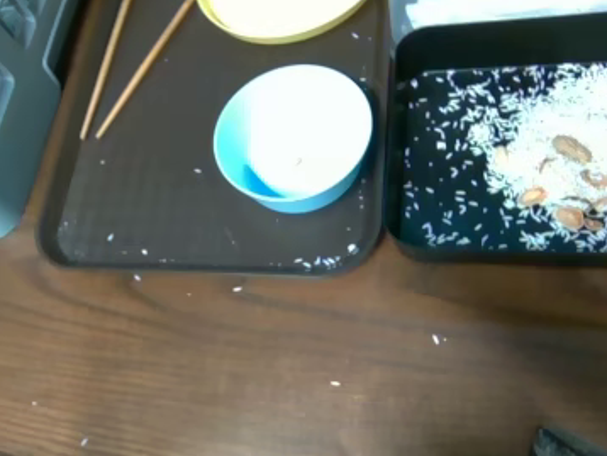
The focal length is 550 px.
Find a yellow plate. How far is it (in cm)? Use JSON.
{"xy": [272, 4], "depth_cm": 51.5}
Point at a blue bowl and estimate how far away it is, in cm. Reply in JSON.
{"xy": [297, 112], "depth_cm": 44.6}
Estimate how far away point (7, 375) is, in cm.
45.7
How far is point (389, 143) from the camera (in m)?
0.416
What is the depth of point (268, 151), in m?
0.455
